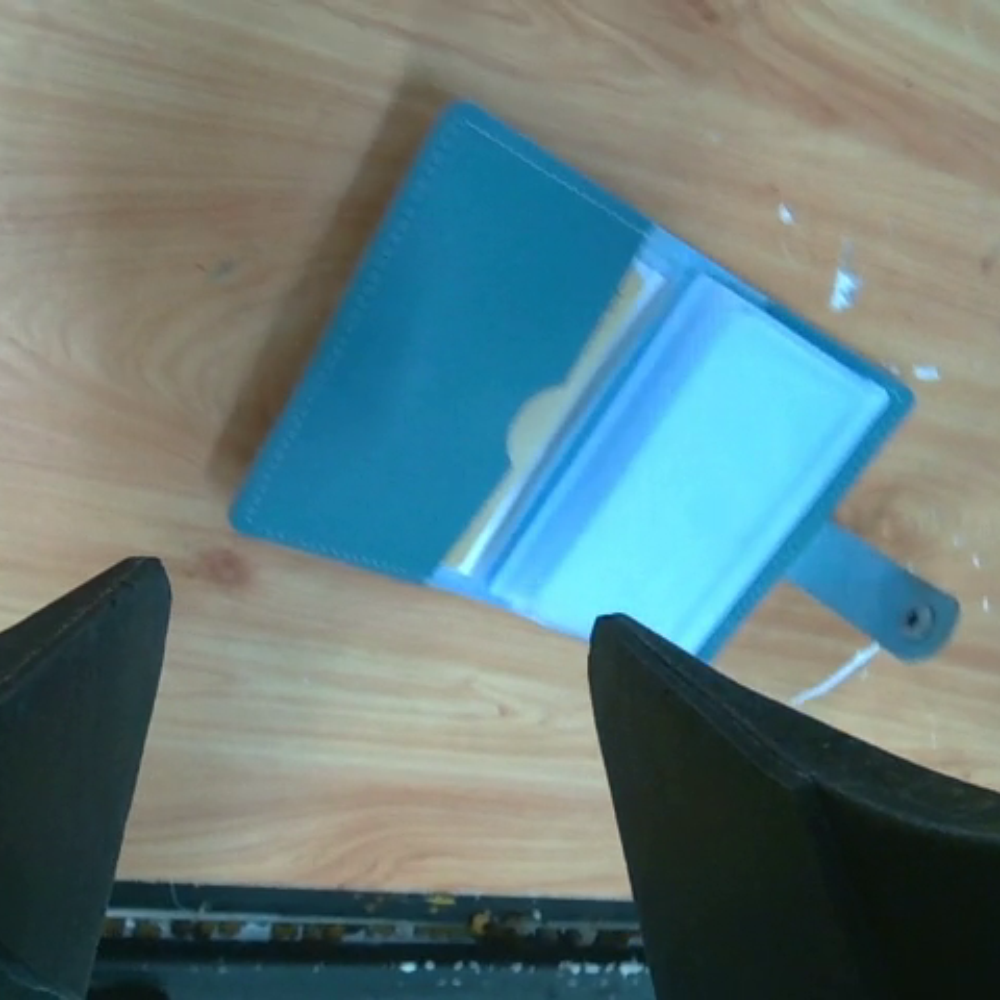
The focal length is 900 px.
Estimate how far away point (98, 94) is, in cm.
17.3
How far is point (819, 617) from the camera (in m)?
0.285
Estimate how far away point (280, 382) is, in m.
0.210
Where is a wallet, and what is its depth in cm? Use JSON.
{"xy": [578, 436], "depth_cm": 22.1}
